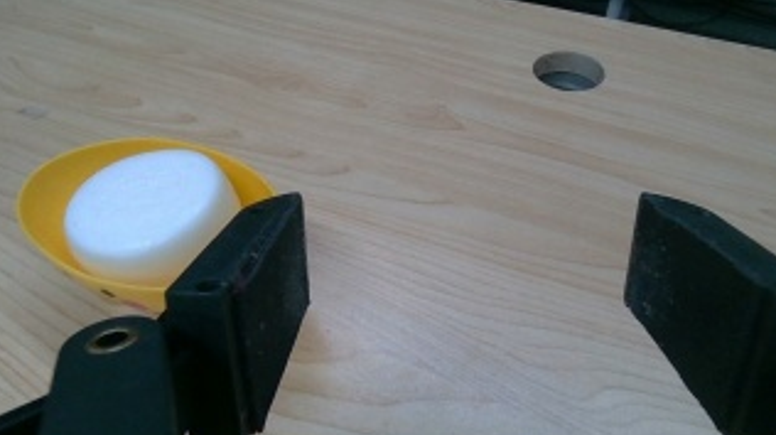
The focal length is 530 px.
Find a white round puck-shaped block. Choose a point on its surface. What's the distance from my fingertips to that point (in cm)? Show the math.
Where the fingertips would meet: pixel (465, 252), depth ≈ 11.2 cm
White round puck-shaped block: pixel (151, 207), depth ≈ 20.9 cm
Forward = object depth − fingertip depth = 20.9 − 11.2 = 9.7 cm
Right of the fingertips ≈ -11.6 cm
Down from the fingertips ≈ -1.0 cm
Straight-line distance = √(forward² + right² + down²) = √(9.7² + (-11.6)² + (-1.0)²) = 15.2 cm
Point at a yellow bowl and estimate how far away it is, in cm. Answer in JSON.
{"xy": [55, 180], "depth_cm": 23.8}
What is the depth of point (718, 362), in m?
0.08
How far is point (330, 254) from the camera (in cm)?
27.0
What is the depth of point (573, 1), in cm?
170.7
